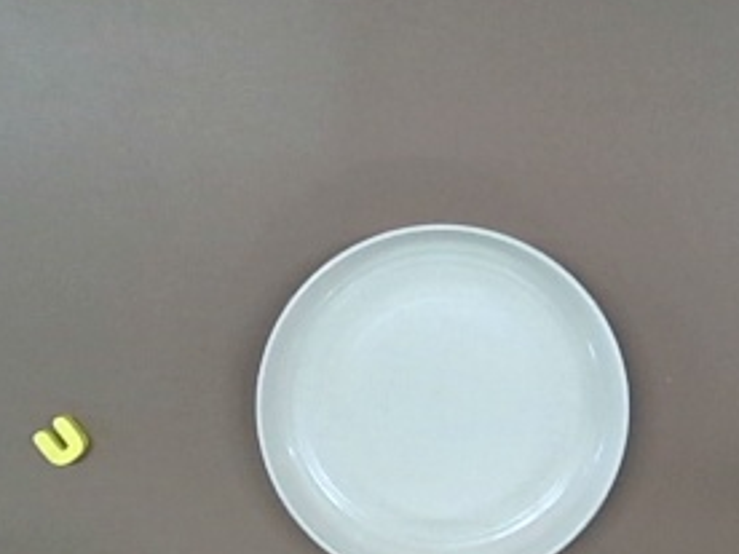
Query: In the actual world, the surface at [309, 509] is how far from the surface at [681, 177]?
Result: 27.1 centimetres
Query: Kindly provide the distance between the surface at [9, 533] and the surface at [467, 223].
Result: 31.7 centimetres
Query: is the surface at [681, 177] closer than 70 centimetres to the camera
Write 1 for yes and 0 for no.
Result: 1
